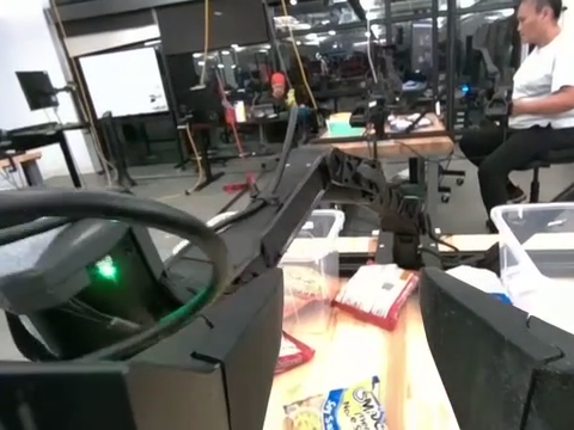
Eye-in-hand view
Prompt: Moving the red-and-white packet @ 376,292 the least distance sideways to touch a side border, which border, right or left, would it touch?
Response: right

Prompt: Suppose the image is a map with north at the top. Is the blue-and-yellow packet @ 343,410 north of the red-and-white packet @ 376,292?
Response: no

